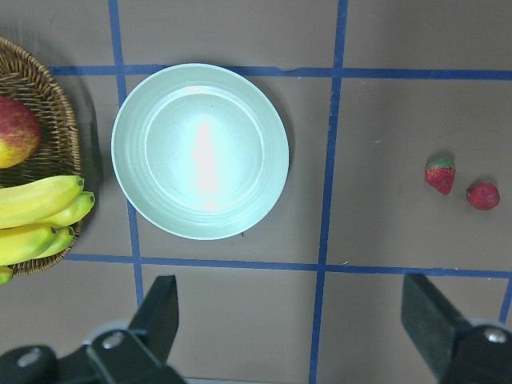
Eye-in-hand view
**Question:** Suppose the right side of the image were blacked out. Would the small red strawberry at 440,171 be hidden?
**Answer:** yes

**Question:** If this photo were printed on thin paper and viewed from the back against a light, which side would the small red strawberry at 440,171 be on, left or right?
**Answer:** left

